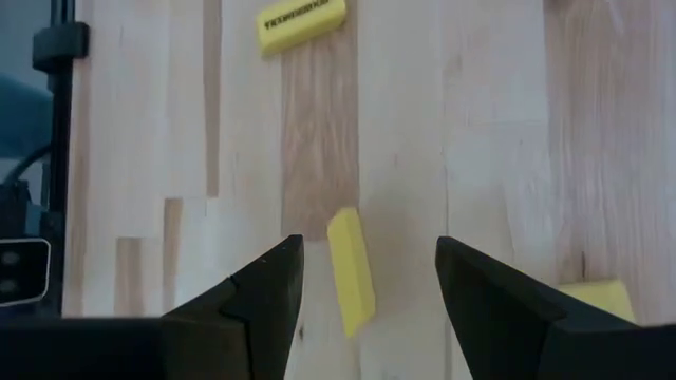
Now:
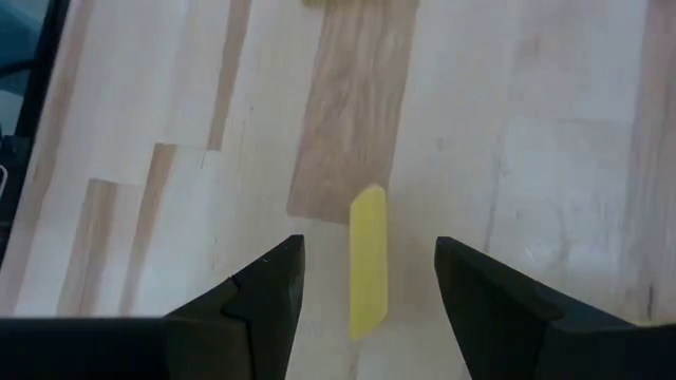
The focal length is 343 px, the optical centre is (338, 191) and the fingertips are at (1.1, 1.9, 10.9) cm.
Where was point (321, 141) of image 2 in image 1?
[298, 176]
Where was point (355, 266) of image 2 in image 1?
[341, 277]
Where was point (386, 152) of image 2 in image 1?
[352, 176]
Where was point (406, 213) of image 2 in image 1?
[376, 225]
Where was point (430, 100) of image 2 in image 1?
[381, 125]
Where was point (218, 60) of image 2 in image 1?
[201, 119]
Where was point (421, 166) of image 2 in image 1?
[383, 182]
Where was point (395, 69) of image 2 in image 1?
[348, 104]
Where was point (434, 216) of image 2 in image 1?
[400, 225]
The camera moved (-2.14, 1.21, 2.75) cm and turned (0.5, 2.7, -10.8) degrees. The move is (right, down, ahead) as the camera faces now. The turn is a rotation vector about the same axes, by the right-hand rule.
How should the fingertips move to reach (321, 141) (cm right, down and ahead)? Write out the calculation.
In image 1: (298, 176)
Lens distortion: small
With the camera's turn undone = (298, 176) rotated by (-0.5, -2.7, 10.8) degrees = (285, 170)
Disparity in x = 285 - 321 = -36 px
Pixels from centre = 285 - 338 = -53 px
Depth = (focal length · move right - pixels from centre · move ahead) / disparity = (343 · (-2.14) - (-53) · 2.75) / (-36) = (-734.02 - (-145.75)) / (-36) = -588.27 / (-36) = 16.3 cm
Right of the camera = (x - centre x) · depth / focal length = (321 - 338) · 16.3 / 343 = -0.8 cm
Down from the camera = (y - centre y) · depth / focal length = (141 - 191) · 16.3 / 343 = -2.4 cm
Offset = (right, down, depth) - fingertips = (-0.8, -2.4, 16.3) - (1.1, 1.9, 10.9) = (-1.9, -4.3, 5.4) cm
Between the fingers? no
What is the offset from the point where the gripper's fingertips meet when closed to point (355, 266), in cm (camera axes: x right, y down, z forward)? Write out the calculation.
In image 1: (341, 277)
Lens distortion: small
With the camera's turn undone = (341, 277) rotated by (-0.5, -2.7, 10.8) degrees = (308, 278)
Disparity in x = 308 - 355 = -47 px
Pixels from centre = 308 - 338 = -30 px
Depth = (focal length · move right - pixels from centre · move ahead) / disparity = (343 · (-2.14) - (-30) · 2.75) / (-47) = (-734.02 - (-82.5)) / (-47) = -651.52 / (-47) = 13.9 cm
Right of the camera = (x - centre x) · depth / focal length = (355 - 338) · 13.9 / 343 = 0.7 cm
Down from the camera = (y - centre y) · depth / focal length = (266 - 191) · 13.9 / 343 = 3.0 cm
Offset = (right, down, depth) - fingertips = (0.7, 3.0, 13.9) - (1.1, 1.9, 10.9) = (-0.4, 1.1, 3.0) cm
Between the fingers? no
